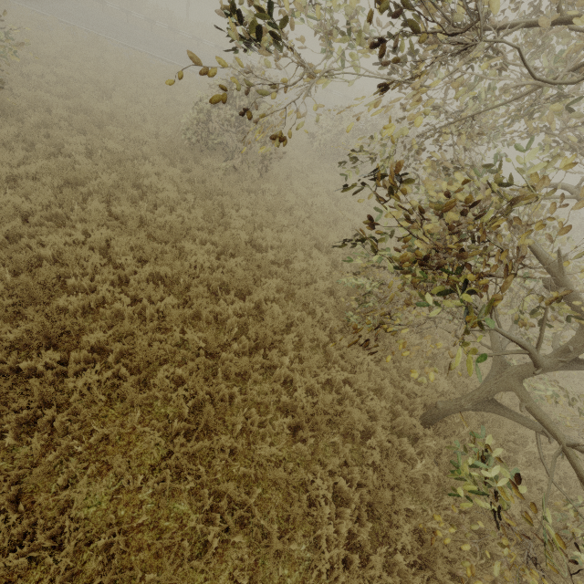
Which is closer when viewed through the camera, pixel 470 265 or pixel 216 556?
pixel 470 265

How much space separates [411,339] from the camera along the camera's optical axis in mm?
7398

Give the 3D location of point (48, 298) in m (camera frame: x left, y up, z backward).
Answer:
(4.99, -0.14, -5.99)

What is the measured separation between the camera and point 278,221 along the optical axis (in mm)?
9758

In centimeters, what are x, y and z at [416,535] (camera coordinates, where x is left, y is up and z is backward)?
(-208, -406, -487)

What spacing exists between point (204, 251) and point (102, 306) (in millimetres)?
2828

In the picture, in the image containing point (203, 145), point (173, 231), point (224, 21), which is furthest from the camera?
point (224, 21)

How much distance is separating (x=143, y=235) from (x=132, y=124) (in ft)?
22.4

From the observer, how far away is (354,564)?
13.9 ft

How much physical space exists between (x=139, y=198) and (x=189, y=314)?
498 centimetres

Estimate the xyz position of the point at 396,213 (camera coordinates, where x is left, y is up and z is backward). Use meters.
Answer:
(-1.37, 1.04, -3.83)

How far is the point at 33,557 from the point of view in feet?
12.0

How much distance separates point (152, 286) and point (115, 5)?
105ft

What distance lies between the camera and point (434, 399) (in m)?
6.53

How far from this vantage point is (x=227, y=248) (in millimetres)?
8672

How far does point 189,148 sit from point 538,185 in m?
12.0

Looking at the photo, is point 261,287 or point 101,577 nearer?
point 101,577

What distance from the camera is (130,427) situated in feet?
16.1

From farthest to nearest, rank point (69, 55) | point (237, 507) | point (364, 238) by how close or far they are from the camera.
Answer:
point (69, 55) > point (237, 507) > point (364, 238)

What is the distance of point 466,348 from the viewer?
259cm

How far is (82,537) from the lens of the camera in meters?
3.79

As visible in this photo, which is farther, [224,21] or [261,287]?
[224,21]

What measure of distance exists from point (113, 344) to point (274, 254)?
5.05 m
